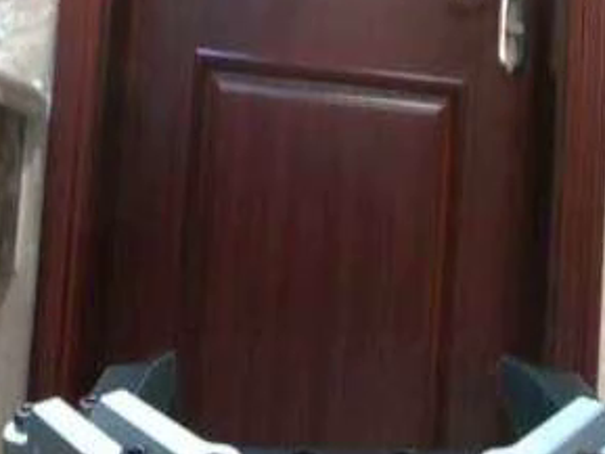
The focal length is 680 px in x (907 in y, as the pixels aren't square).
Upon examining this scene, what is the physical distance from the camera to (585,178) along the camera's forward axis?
98.4 cm

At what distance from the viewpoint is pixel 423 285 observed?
43.71 inches

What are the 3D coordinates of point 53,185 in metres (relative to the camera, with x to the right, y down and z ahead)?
(-0.359, -0.047, 0.984)

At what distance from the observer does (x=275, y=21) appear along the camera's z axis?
43.40 inches

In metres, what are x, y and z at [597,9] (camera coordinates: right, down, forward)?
(0.442, -0.243, 0.982)

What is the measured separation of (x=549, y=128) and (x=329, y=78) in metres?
0.350

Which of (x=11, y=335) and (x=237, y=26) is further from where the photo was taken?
(x=237, y=26)

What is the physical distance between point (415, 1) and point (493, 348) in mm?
444

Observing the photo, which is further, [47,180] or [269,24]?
[269,24]

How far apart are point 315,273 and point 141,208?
29.3 cm

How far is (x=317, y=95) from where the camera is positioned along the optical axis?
1104 mm

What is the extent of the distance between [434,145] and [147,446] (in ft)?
3.284

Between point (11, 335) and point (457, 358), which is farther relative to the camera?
point (457, 358)

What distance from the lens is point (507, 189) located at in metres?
1.106

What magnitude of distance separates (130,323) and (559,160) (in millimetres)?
695

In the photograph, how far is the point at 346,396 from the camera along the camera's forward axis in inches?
43.85

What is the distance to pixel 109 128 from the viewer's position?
3.416ft

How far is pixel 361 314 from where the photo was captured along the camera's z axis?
1111 millimetres

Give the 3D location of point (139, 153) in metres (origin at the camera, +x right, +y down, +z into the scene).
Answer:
(-0.263, -0.091, 1.102)

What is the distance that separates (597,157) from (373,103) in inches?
13.63

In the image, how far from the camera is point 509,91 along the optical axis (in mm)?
1103
